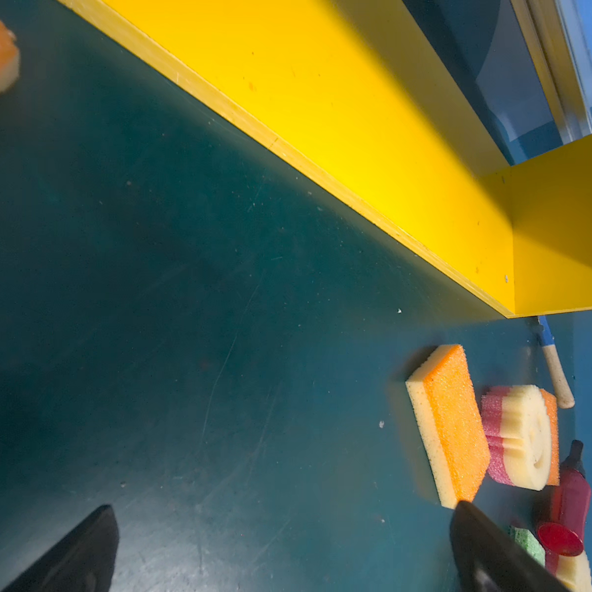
From the wrist cam's point of view, where is the green sponge seen at column 525, row 533 relative to the gripper's aim, horizontally and vertically in mm? 280 millimeters to the right and 273 millimeters down in the gripper's frame.
Still short of the orange sponge seen at column 440, row 387 after the jaws advance 400 millimeters straight ahead? Answer yes or no. No
how far ahead along the gripper direction is the green sponge seen at column 525, row 533
Report lengths in mm. Approx. 175 millimeters.
Should the TCP slide left or right to align with the orange sponge seen at column 440, row 387? For the orange sponge seen at column 440, row 387, it's right.
